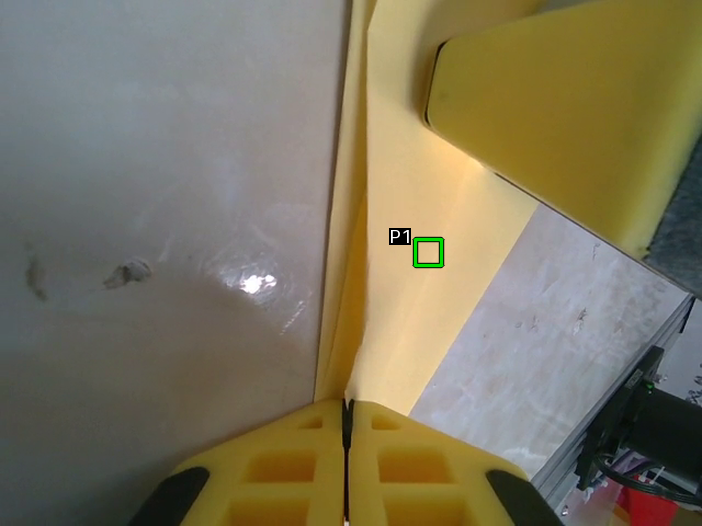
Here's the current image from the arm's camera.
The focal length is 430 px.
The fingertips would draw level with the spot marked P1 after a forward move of 0.9 inches.
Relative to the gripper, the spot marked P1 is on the right.
